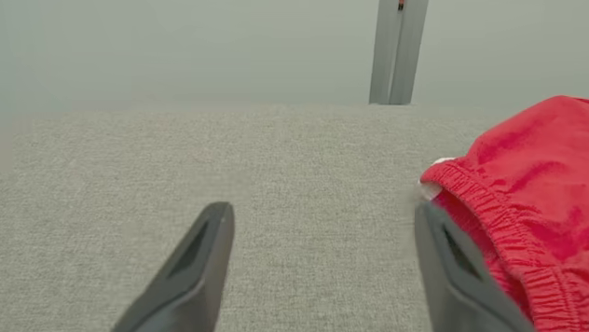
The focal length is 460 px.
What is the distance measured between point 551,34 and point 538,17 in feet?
0.135

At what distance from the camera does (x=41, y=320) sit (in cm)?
22.9

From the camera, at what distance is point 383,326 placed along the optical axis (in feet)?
0.730

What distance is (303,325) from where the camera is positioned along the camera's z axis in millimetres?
223

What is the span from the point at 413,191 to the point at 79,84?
651 mm

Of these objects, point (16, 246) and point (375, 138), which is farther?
point (375, 138)

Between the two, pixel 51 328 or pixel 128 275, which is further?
pixel 128 275

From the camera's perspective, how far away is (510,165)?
0.280 meters

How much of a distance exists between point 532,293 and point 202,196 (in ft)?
0.701

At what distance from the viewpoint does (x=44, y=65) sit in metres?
0.756

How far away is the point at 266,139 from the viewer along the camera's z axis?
0.392 metres

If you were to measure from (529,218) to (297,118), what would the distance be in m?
0.251

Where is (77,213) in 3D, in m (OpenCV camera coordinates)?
(-0.143, 0.031, 0.304)

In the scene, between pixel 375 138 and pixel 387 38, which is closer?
pixel 375 138

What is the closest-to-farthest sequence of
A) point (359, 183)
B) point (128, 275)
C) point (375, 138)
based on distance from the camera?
point (128, 275) → point (359, 183) → point (375, 138)

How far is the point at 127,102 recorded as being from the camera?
2.595ft

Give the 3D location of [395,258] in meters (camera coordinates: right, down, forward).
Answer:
(0.060, 0.054, 0.263)

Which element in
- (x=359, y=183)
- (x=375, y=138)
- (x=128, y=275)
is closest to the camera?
(x=128, y=275)

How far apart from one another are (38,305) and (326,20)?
2.023ft

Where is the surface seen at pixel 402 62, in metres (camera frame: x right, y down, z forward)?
(0.184, -0.177, 0.778)

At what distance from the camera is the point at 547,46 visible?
2.521 ft

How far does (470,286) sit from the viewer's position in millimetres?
80

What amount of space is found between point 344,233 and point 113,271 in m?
0.137
